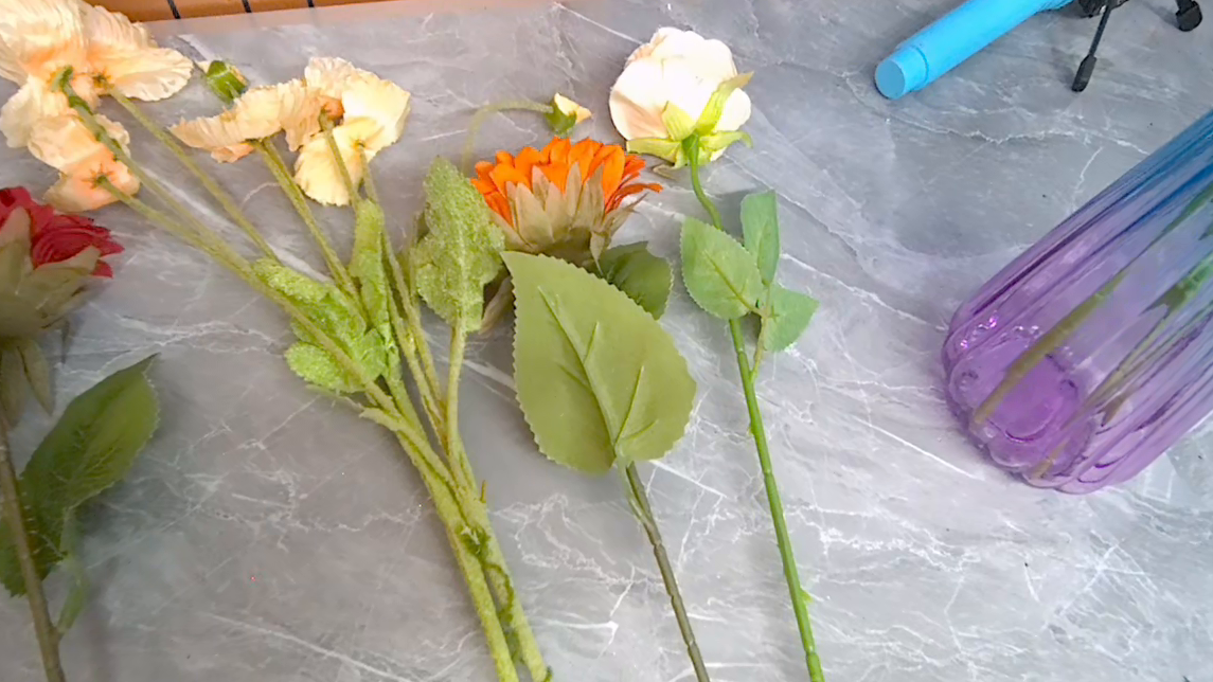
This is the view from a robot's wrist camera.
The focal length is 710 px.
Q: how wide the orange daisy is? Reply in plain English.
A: I'd estimate 2.5 inches.
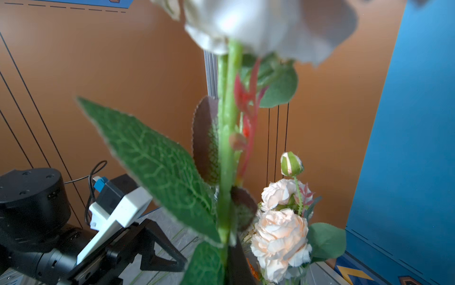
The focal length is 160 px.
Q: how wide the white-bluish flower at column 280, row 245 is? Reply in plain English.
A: I'd estimate 2.7 inches.
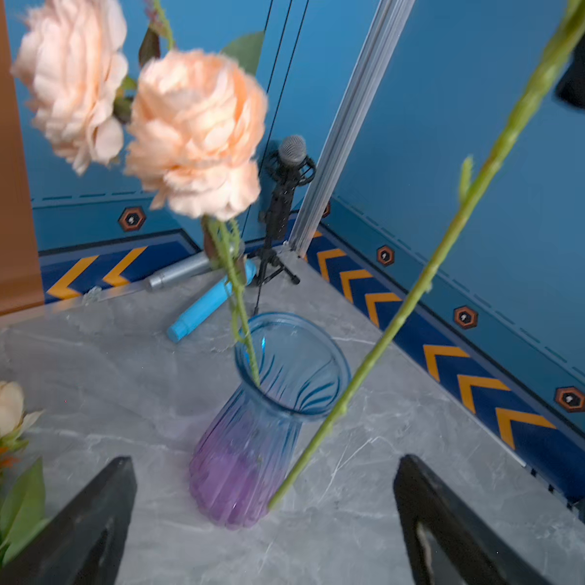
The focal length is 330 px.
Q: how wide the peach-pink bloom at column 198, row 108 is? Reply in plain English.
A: I'd estimate 2.4 inches.
